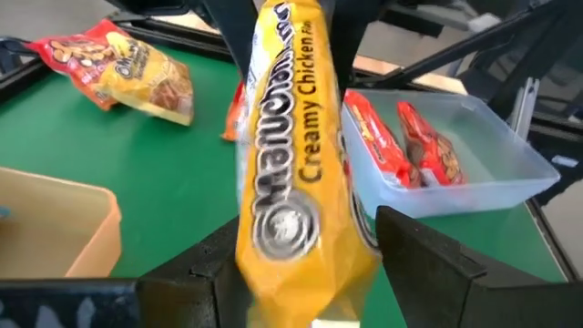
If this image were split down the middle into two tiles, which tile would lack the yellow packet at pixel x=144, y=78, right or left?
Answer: right
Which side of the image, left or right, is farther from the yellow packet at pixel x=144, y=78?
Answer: right
